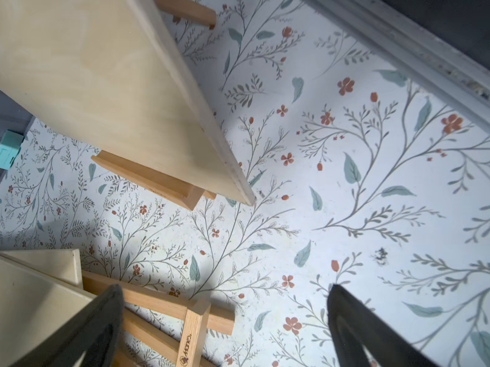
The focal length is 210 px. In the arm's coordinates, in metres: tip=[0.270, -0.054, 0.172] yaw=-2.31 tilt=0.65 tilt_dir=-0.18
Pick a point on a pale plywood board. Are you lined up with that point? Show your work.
Pale plywood board: pixel (86, 60)
Where the gripper would land if lowered vertically: (280, 236)
Offset right in the image ≈ -0.062 m
Offset up in the image ≈ 0.104 m
Image right, in the arm's axes = (cos(yaw), sin(yaw)) = (cos(-2.31), sin(-2.31)) = (-0.674, -0.739)
Image up, in the arm's axes = (-sin(yaw), cos(yaw)) = (0.739, -0.674)
Move = offset right × image right + offset up × image up = -0.062 × (-0.674, -0.739) + 0.104 × (0.739, -0.674) = (0.119, -0.024) m
Goal = tip + move = (0.270, -0.054) + (0.119, -0.024) = (0.389, -0.078) m
Length of the move = √(0.119² + (-0.024)²) = 0.121 m
Lined up (within 0.02 m)? 0.121 ≥ 0.02, so no
